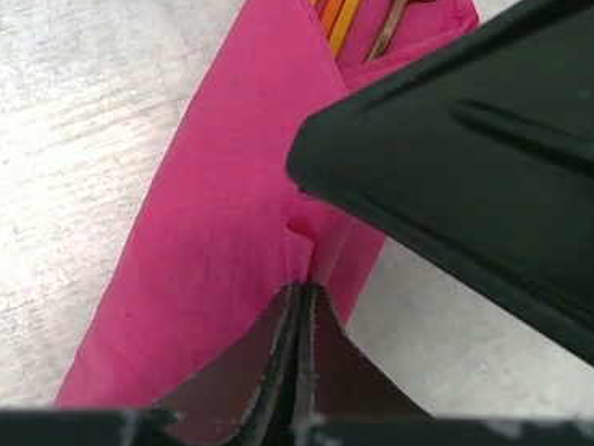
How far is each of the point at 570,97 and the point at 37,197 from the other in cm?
15.5

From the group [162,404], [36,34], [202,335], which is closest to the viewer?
[162,404]

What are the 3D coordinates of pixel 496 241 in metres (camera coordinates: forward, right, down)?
(0.093, 0.030, 0.003)

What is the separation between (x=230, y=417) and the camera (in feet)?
0.243

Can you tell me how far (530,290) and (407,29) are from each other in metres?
0.148

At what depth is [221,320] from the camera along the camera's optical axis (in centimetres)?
15.8

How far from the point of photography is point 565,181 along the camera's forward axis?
0.290 feet

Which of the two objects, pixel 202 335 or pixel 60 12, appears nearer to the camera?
pixel 202 335

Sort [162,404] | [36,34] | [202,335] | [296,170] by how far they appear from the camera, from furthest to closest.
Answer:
1. [36,34]
2. [202,335]
3. [296,170]
4. [162,404]

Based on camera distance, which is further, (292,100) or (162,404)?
(292,100)

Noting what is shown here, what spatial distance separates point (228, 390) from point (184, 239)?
0.274ft

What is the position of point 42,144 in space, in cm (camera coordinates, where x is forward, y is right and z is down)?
(19.2, -7.5, -2.3)

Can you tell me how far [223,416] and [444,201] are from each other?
0.048 m

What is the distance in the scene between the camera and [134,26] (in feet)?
0.649

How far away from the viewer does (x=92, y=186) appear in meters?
0.195

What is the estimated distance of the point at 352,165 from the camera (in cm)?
11.1

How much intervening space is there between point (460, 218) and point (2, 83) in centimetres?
15.1

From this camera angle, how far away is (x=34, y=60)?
7.55 inches

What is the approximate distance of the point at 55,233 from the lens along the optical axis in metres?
0.193

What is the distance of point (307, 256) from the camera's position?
14.5 cm

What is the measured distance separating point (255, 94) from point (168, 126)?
0.139 feet

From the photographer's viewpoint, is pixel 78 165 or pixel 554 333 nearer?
pixel 554 333

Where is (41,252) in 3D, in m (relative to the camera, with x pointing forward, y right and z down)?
(0.192, -0.076, 0.009)
